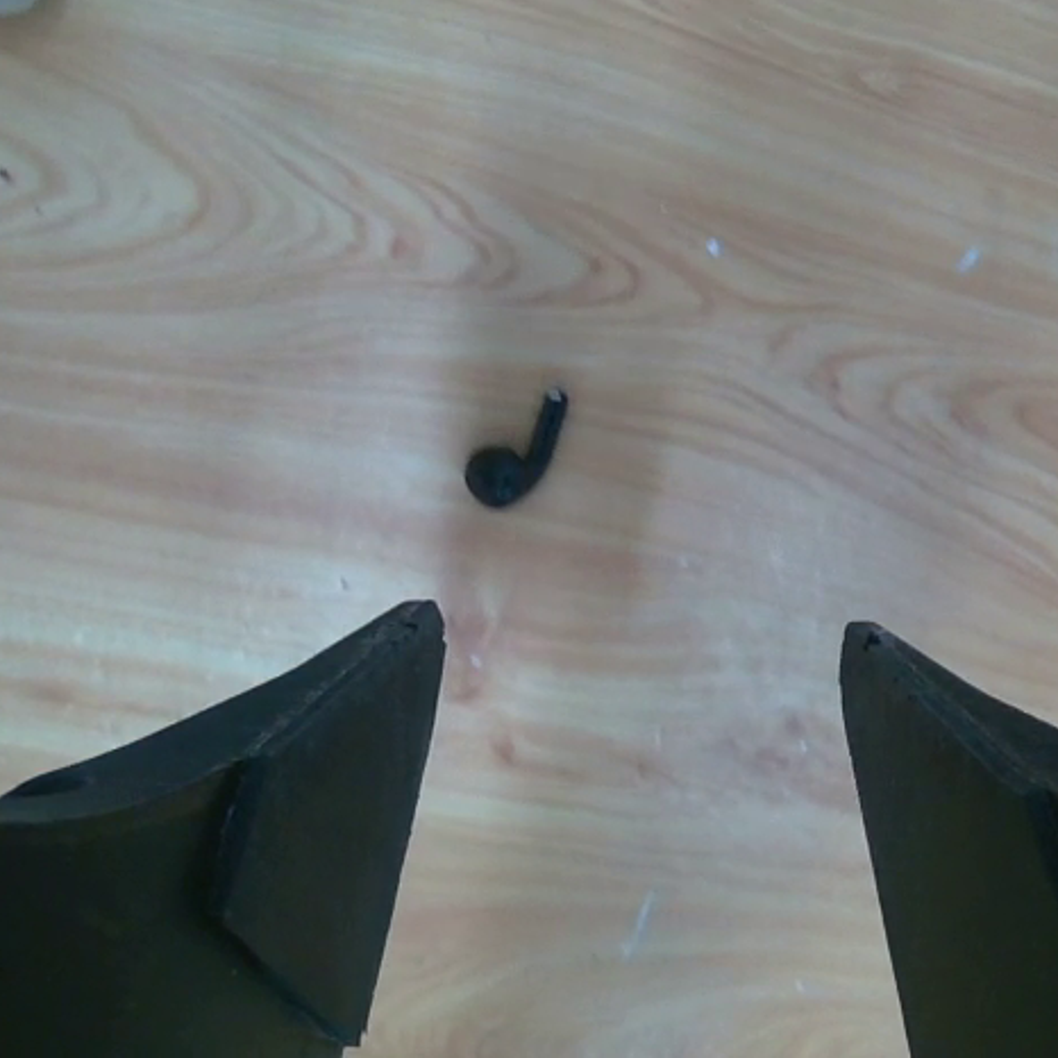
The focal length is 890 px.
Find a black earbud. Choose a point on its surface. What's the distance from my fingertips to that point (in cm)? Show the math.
Where the fingertips would meet: at (633, 631), depth ≈ 14.9 cm
Black earbud: at (500, 477), depth ≈ 21.5 cm
Forward = object depth - fingertip depth = 21.5 - 14.9 = 6.6 cm
Right of the fingertips ≈ -3.3 cm
Down from the fingertips ≈ -2.9 cm
Straight-line distance = sqrt(forward^2 + right^2 + down^2) = sqrt(6.6^2 + (-3.3)^2 + (-2.9)^2) = 7.9 cm
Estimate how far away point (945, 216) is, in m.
0.22
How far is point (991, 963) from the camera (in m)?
0.08
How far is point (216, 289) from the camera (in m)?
0.20
